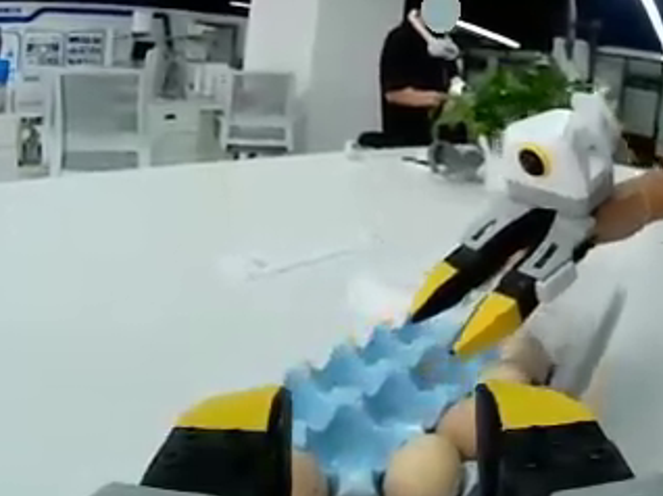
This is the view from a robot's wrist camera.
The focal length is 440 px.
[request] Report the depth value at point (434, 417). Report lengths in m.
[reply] about 0.258 m
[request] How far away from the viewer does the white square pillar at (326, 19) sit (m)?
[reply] about 3.087 m
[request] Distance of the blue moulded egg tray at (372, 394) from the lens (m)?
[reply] about 0.283 m
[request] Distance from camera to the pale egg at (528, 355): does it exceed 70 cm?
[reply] nope
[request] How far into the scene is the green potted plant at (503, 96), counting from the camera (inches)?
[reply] about 34.9 in
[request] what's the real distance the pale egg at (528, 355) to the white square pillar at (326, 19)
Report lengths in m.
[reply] about 3.340 m
